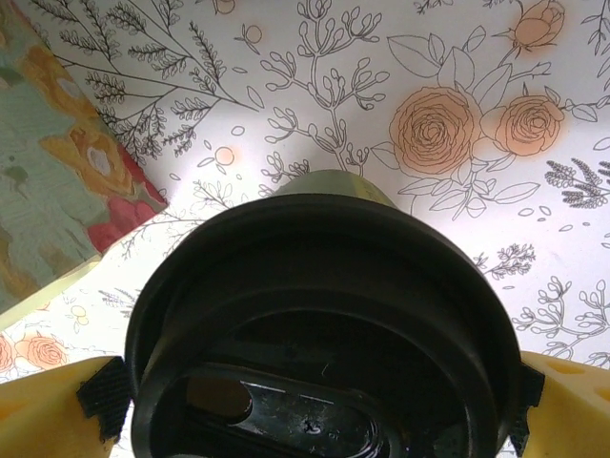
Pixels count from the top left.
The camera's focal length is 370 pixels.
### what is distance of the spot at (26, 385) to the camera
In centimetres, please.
7.2 centimetres

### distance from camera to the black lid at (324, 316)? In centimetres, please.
6.5 centimetres

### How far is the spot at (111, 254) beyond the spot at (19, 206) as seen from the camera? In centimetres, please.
8.8 centimetres

